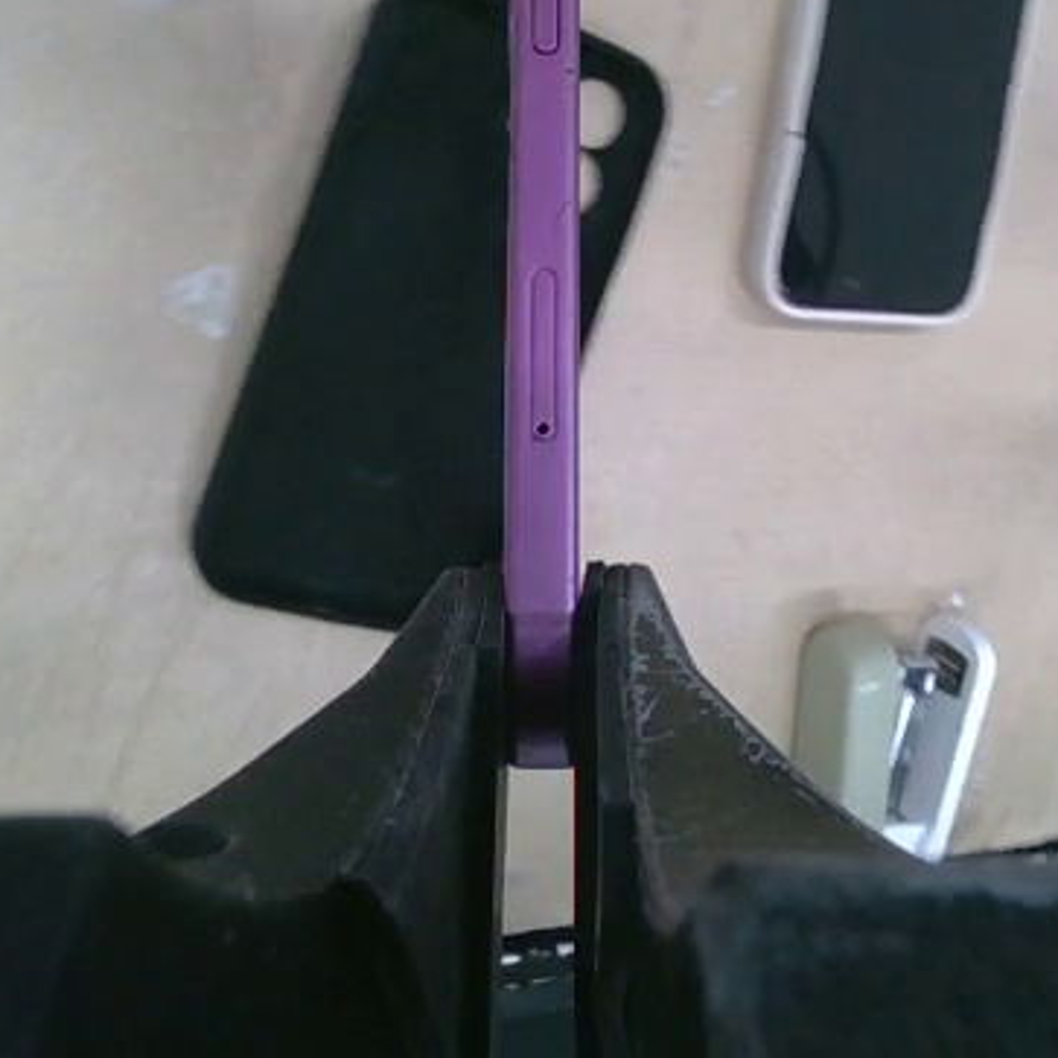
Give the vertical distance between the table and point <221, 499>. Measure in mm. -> 0 mm
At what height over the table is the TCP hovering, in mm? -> 159 mm
